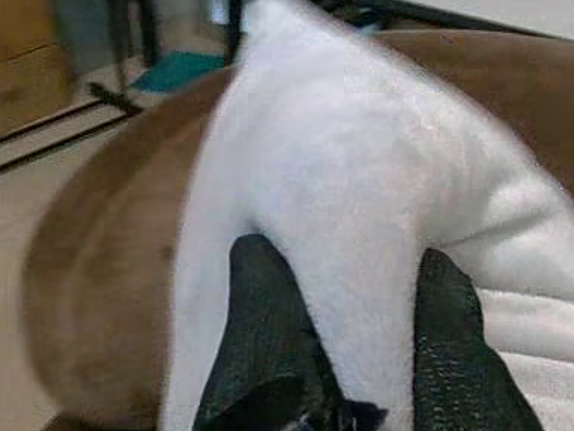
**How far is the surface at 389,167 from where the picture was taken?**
0.071 m

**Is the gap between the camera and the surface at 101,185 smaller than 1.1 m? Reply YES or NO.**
YES

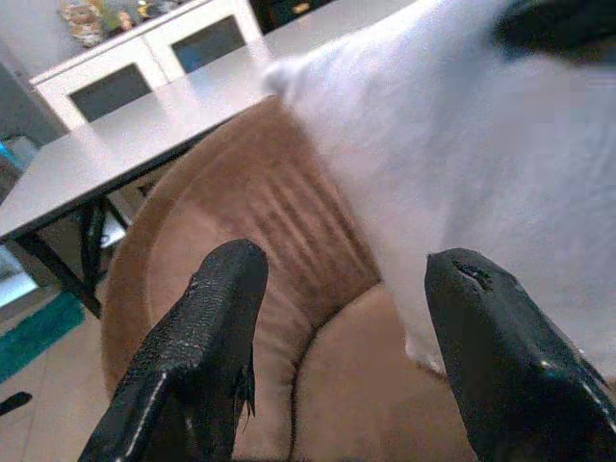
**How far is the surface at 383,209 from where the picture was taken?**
0.315 m

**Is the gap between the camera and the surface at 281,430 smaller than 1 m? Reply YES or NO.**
YES

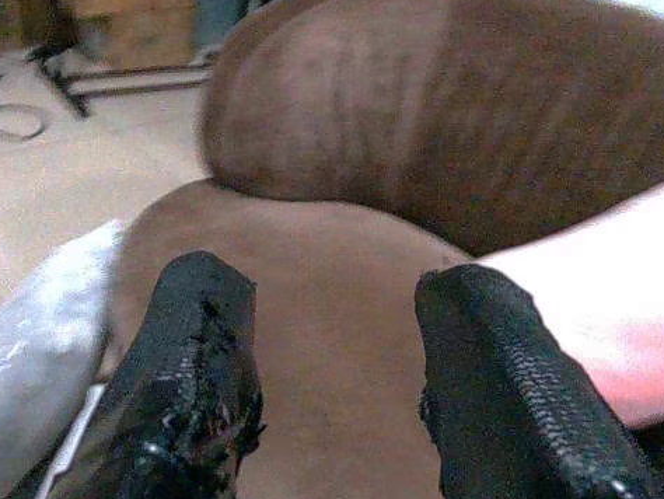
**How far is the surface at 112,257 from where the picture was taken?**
0.755 m

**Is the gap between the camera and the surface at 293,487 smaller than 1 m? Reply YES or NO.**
YES

